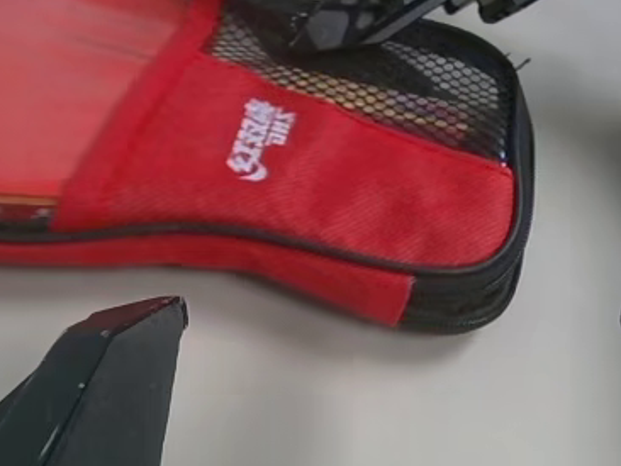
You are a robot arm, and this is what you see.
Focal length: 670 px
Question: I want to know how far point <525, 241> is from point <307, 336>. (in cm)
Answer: 7.4

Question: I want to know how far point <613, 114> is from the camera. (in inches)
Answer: 12.7

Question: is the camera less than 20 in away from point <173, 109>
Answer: yes

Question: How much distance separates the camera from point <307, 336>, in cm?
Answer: 19.8

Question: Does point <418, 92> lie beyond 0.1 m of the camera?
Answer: yes

